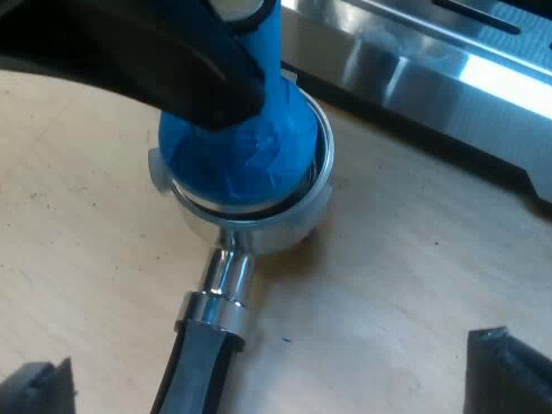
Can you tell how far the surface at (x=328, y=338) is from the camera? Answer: 26.8 cm.
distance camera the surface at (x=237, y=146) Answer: 19.9 cm.
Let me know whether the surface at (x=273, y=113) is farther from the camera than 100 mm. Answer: Yes.
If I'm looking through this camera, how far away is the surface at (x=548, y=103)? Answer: 25.7 cm.
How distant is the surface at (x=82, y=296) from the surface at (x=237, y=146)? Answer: 11.7 cm.
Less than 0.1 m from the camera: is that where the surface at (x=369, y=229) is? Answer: No.
